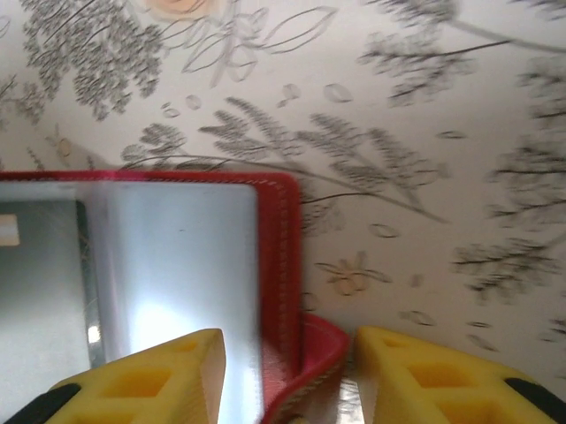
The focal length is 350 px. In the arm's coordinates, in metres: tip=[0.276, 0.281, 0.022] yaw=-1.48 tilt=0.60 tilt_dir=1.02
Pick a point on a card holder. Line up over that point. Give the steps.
Card holder: at (303, 348)
Spot straight below the gripper: (302, 332)
Error right in the picture ≈ -0.001 m
Error up in the picture ≈ -0.006 m
Picture right, in the arm's axes = (cos(yaw), sin(yaw)) = (cos(-1.48), sin(-1.48)) = (0.091, -0.996)
Picture up, in the arm's axes = (-sin(yaw), cos(yaw)) = (0.996, 0.091)
Move = error right × picture right + error up × picture up = -0.001 × (0.091, -0.996) + (-0.006) × (0.996, 0.091) = (-0.006, 0.000) m
New position = tip + move = (0.276, 0.281) + (-0.006, 0.000) = (0.270, 0.281) m
Length of the move = √((-0.006)² + 0.000²) = 0.006 m
Lined up already (within 0.02 m)? 0.006 < 0.02, so yes
